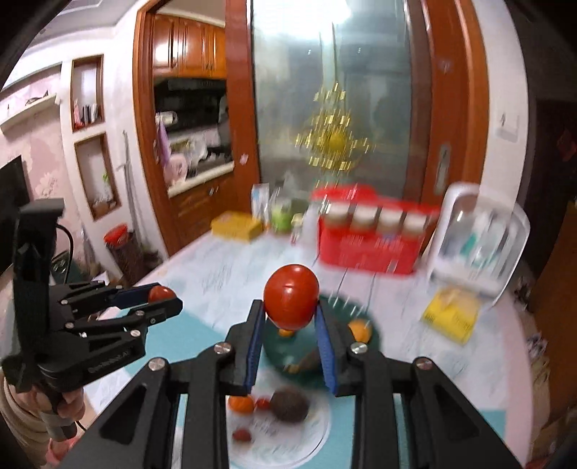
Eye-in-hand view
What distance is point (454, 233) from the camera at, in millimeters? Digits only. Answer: 452
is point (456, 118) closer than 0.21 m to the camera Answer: No
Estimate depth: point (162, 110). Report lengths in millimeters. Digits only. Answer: 1406
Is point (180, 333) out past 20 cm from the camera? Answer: Yes
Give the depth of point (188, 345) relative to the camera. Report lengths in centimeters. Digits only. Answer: 41.1
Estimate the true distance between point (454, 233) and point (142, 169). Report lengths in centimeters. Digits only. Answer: 155.9
